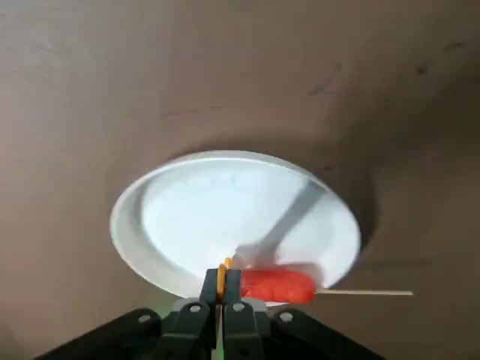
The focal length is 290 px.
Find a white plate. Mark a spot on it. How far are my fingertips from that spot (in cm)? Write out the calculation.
Where the fingertips would meet: pixel (225, 283), depth ≈ 15.6 cm
White plate: pixel (184, 217), depth ≈ 22.3 cm
Forward = object depth - fingertip depth = 22.3 - 15.6 = 6.7 cm
Right of the fingertips ≈ -3.5 cm
Down from the fingertips ≈ -2.6 cm
Distance = √(forward² + right² + down²) = √(6.7² + (-3.5)² + (-2.6)²) = 8.0 cm
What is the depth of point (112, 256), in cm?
27.3
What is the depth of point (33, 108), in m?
0.173
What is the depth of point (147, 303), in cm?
33.3
